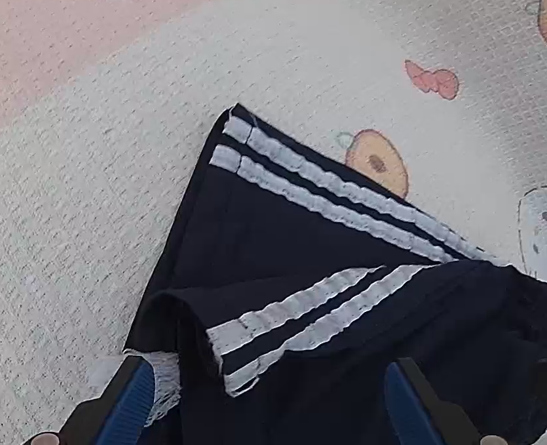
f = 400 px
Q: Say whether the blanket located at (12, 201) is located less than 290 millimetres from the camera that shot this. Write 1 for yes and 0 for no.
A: 1
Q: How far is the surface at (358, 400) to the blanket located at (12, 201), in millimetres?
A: 190 millimetres
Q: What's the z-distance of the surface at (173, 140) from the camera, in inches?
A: 8 inches
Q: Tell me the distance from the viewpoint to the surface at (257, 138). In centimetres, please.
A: 22 centimetres
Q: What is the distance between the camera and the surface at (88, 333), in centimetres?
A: 16 centimetres
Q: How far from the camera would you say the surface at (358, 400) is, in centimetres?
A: 18 centimetres
